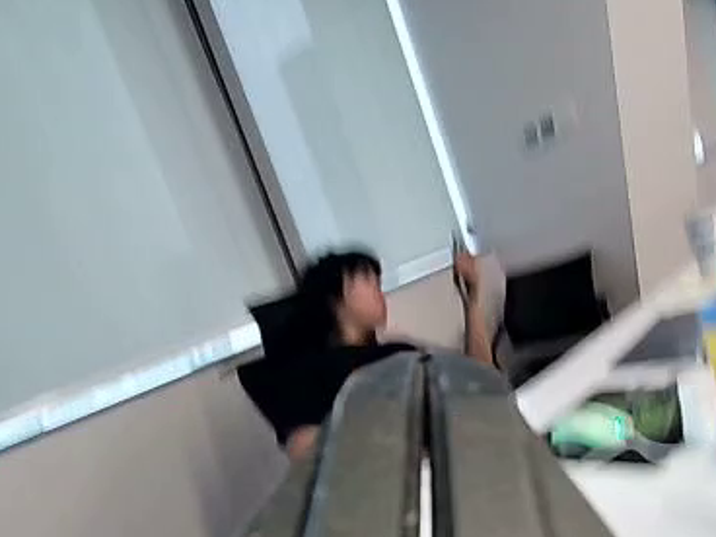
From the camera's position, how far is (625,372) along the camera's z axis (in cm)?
96.3

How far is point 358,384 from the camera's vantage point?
79 millimetres

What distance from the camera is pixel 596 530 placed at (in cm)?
5.6

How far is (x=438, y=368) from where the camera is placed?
8.1 centimetres

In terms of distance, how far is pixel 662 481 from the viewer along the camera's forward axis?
60.4 centimetres

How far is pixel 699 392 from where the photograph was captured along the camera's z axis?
0.643 meters

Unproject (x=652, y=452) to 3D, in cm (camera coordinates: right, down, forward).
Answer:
(36.1, 22.3, 67.6)

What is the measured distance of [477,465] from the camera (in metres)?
0.061

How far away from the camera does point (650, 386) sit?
33.95 inches

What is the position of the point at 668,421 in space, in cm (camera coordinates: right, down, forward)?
(40.5, 19.7, 72.3)

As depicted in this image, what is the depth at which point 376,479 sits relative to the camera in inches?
2.39

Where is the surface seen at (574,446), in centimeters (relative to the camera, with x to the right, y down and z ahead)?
(29.1, 23.8, 75.0)
